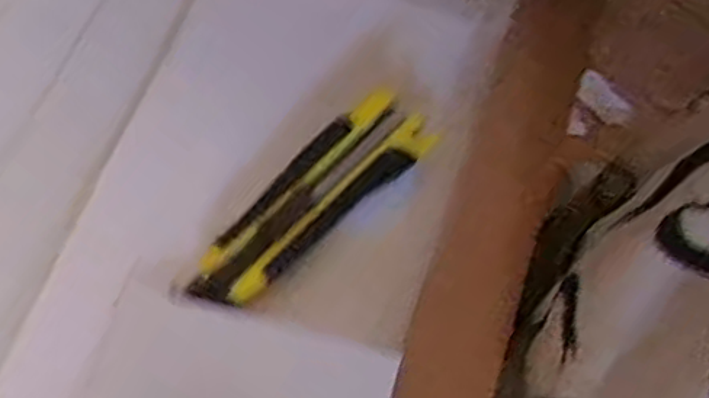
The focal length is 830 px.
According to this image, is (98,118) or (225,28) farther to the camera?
(98,118)

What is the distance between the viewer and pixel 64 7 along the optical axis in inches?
17.67

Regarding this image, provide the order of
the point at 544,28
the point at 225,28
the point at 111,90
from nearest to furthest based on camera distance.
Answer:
the point at 544,28, the point at 225,28, the point at 111,90

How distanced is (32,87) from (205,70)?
112 mm

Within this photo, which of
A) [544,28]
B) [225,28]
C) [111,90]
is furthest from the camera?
[111,90]

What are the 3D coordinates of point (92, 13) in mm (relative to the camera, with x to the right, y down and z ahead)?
(-144, -102, 449)

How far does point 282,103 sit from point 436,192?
110mm

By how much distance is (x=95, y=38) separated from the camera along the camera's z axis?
0.456 metres

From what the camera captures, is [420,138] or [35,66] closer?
[420,138]

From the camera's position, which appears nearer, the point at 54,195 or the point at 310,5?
the point at 310,5

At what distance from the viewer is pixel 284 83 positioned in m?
0.443

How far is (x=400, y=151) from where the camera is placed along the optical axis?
0.383m

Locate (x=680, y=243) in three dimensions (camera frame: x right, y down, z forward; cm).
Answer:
(10.4, 1.4, 26.9)

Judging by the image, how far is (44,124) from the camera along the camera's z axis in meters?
0.483

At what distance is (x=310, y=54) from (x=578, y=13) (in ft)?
0.445

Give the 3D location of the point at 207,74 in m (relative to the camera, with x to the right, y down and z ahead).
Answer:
(-0.080, -0.067, 0.443)

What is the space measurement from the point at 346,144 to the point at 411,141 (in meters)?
0.031

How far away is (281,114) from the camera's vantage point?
0.452m

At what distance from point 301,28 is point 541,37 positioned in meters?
0.119

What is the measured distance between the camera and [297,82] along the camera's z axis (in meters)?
0.441

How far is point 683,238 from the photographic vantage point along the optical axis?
0.878 ft

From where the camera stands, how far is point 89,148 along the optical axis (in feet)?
1.611

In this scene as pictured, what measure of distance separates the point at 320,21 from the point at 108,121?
0.150 m
